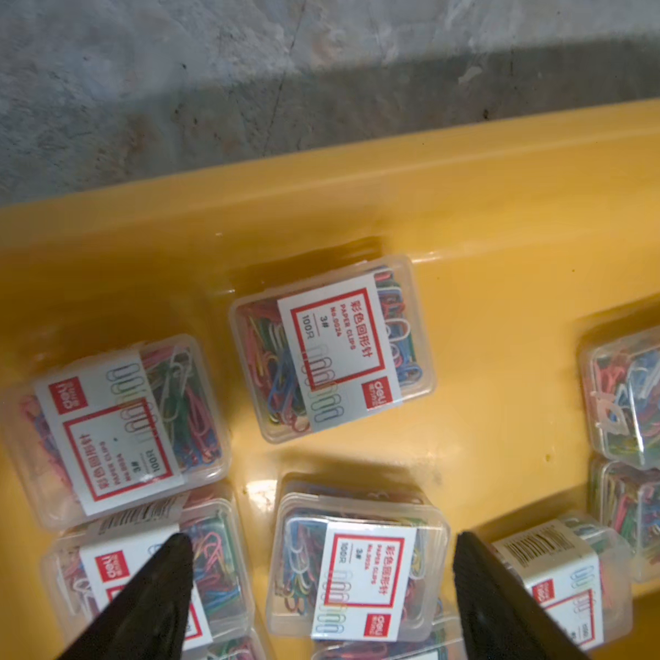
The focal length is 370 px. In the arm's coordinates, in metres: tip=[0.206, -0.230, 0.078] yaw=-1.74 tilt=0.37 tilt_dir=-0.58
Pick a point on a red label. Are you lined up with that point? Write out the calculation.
Red label: pixel (66, 390)
Where the gripper would land: (298, 438)
Error right in the picture ≈ -0.080 m
Error up in the picture ≈ 0.029 m
Picture right, in the arm's axes = (cos(yaw), sin(yaw)) = (cos(-1.74), sin(-1.74)) = (-0.168, -0.986)
Picture up, in the arm's axes = (-sin(yaw), cos(yaw)) = (0.986, -0.168)
Move = error right * picture right + error up * picture up = -0.080 * (-0.168, -0.986) + 0.029 * (0.986, -0.168) = (0.042, 0.074) m
Target = tip + move = (0.206, -0.230) + (0.042, 0.074) = (0.248, -0.156) m
Distance to move = sqrt(0.042^2 + 0.074^2) = 0.085 m
Lined up (within 0.02 m)? 0.085 >= 0.02, so no
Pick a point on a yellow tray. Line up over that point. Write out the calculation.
Yellow tray: pixel (550, 218)
Where the gripper would land: (298, 438)
Error right in the picture ≈ 0.105 m
Error up in the picture ≈ 0.087 m
Picture right, in the arm's axes = (cos(yaw), sin(yaw)) = (cos(-1.74), sin(-1.74)) = (-0.168, -0.986)
Picture up, in the arm's axes = (-sin(yaw), cos(yaw)) = (0.986, -0.168)
Move = error right * picture right + error up * picture up = 0.105 * (-0.168, -0.986) + 0.087 * (0.986, -0.168) = (0.068, -0.118) m
Target = tip + move = (0.206, -0.230) + (0.068, -0.118) = (0.274, -0.348) m
Distance to move = sqrt(0.068^2 + (-0.118)^2) = 0.136 m
Lined up before moving (within 0.02 m)? 0.136 >= 0.02, so no
